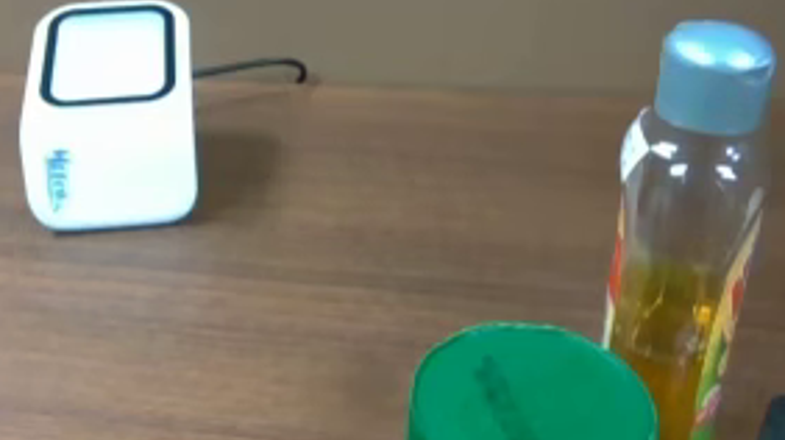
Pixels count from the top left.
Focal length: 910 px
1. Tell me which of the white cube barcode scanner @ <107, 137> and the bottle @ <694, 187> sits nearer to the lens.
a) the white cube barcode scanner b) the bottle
b
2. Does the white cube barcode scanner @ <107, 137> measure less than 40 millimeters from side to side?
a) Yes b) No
b
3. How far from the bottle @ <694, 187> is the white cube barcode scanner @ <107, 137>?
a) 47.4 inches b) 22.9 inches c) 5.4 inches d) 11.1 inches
d
